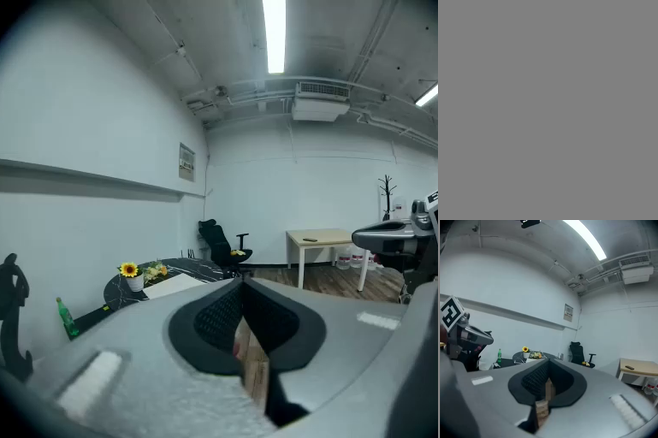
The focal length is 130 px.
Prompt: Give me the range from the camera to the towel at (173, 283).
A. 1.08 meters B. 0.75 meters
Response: B.

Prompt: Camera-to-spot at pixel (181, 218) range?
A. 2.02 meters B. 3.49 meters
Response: A.

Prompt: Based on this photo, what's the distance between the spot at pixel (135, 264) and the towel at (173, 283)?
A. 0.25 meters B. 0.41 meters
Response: A.

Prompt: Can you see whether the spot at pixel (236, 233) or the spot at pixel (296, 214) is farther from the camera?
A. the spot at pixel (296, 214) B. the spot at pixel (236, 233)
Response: B.

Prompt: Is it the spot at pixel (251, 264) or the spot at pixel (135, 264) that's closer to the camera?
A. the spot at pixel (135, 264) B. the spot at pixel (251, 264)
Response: A.

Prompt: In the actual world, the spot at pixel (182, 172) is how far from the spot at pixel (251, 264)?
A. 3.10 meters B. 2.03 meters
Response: B.

